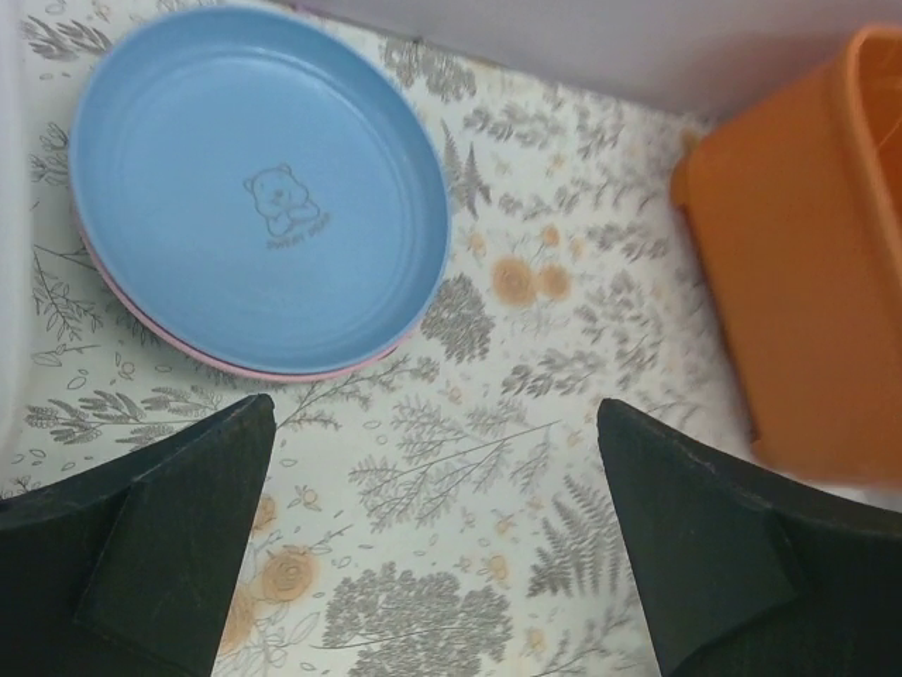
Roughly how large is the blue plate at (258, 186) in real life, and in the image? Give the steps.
Actual size ≈ 19.5 cm
Edges: (84, 95), (436, 287)
Size in pixels = √((436 - 84)² + (287 - 95)²) = 401 px
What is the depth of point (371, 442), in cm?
34.2
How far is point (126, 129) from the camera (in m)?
0.264
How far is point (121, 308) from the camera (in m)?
0.287
